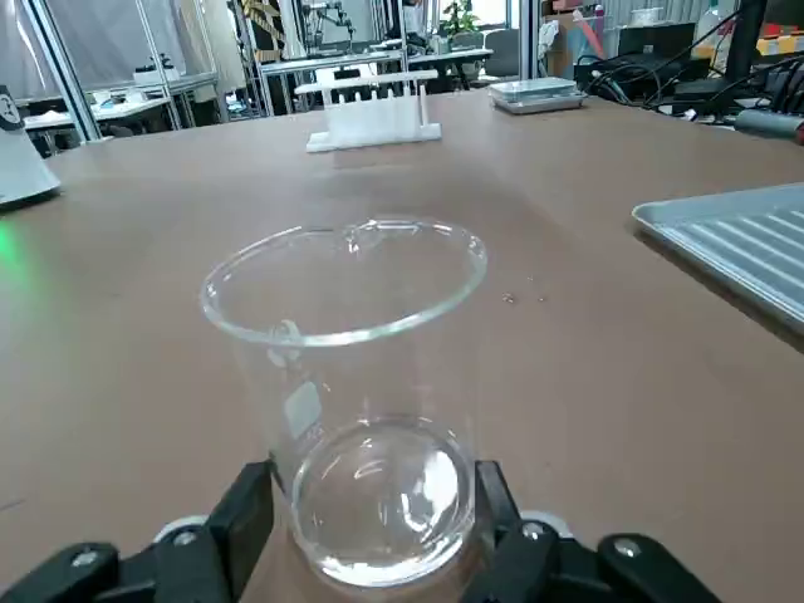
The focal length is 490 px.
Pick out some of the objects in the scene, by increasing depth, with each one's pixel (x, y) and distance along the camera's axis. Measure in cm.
1. gray plastic tray: [751, 240]; 33.5 cm
2. white plastic object: [374, 121]; 78.6 cm
3. gray plastic tray: [573, 101]; 88.7 cm
4. clear plastic container: [539, 88]; 92.5 cm

